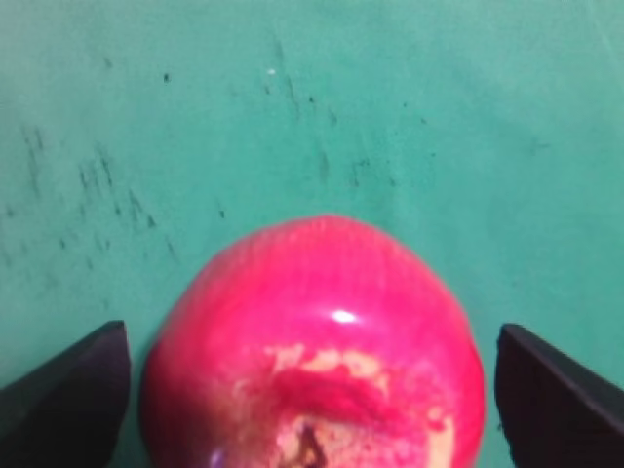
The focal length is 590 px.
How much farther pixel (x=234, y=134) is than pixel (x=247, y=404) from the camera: 60 mm.
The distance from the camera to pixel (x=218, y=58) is 148 mm.
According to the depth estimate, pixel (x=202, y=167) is 146 mm from the camera.
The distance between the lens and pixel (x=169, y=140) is 145 mm.
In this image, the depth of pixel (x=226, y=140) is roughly 147 mm.
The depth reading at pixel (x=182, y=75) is 146 mm.
